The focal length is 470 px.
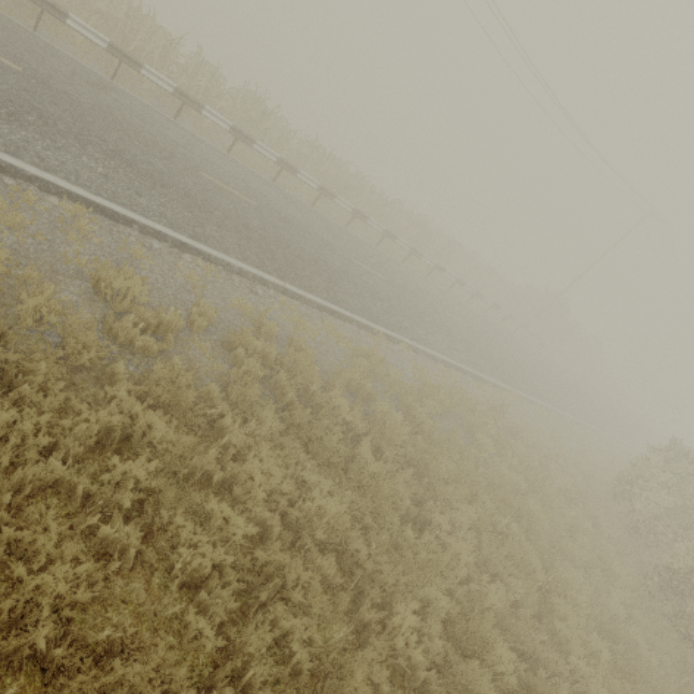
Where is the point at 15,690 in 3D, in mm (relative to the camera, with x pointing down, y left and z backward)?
(2313, 2239, -3016)

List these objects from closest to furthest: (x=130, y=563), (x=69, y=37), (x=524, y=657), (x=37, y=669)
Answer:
(x=37, y=669) → (x=130, y=563) → (x=524, y=657) → (x=69, y=37)

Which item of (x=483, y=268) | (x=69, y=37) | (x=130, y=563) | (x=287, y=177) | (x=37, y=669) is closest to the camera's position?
(x=37, y=669)

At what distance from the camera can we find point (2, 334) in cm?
455

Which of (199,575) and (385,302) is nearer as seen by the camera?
(199,575)

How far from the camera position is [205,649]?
13.5ft

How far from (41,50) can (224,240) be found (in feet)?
21.2

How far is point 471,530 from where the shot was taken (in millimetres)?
8631

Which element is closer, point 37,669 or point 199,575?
point 37,669

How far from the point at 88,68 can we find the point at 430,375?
481 inches

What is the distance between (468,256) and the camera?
34.4 metres

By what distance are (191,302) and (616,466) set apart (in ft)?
64.4

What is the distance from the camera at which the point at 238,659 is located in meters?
3.98

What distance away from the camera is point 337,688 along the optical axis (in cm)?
440

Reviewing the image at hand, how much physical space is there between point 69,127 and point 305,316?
5871mm

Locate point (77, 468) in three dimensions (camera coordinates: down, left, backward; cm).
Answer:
(118, 264, -439)

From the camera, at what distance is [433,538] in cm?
728

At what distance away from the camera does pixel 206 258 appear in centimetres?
886

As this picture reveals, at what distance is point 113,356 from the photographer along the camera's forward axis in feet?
18.1

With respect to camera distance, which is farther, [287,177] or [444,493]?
[287,177]

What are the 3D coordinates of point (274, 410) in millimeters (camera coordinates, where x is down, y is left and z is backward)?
(976, 1142, -7176)

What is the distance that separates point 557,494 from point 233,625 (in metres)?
10.2
